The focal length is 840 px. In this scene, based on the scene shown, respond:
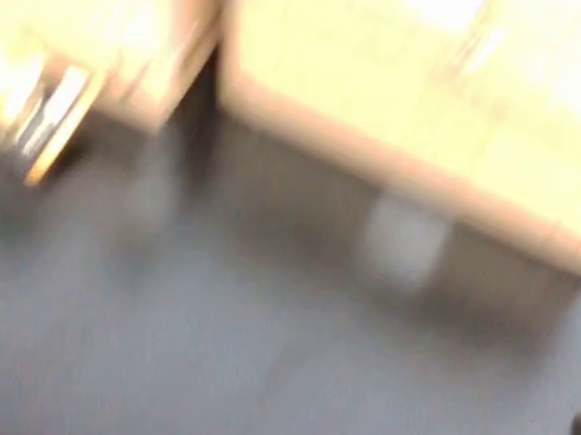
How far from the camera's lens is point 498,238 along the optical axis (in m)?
0.55

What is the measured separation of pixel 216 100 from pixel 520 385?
27.1 cm

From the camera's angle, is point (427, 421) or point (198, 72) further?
point (198, 72)

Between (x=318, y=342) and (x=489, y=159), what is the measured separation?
6.40 inches

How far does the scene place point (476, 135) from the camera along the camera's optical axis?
0.53 m

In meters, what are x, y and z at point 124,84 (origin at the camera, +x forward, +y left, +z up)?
(0.571, 0.111, 0.089)

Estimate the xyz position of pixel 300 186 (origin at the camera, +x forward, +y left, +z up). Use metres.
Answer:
(0.547, -0.007, 0.020)

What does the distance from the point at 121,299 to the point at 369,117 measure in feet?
0.66

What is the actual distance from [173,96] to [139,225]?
0.11 m

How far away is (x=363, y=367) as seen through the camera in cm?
48.0

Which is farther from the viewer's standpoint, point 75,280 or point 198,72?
point 198,72

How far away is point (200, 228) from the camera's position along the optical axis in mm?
518

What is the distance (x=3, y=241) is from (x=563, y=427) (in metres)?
0.34

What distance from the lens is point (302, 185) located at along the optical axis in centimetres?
54.8

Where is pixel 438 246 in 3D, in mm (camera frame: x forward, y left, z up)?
(537, -94, -19)

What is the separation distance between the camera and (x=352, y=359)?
0.48 meters

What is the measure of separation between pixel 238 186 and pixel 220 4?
0.13m

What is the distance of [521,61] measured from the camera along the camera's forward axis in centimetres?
46.5

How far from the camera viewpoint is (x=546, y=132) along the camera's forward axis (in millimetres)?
498

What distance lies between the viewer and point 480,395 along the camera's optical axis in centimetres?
48.1
